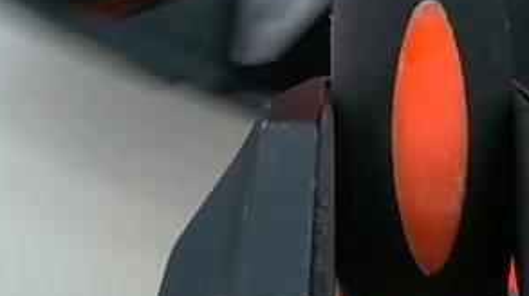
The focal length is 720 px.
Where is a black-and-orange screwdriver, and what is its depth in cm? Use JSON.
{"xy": [421, 42], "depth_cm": 8.2}
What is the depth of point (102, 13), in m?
0.204
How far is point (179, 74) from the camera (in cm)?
19.8
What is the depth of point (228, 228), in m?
0.066
